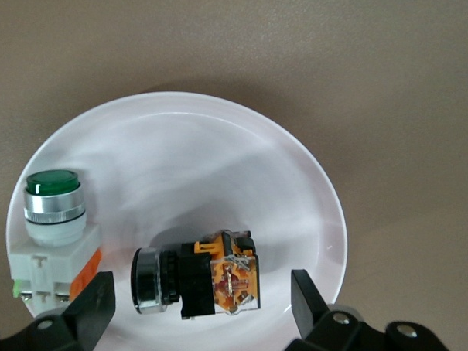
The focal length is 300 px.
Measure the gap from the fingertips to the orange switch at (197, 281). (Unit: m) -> 0.006
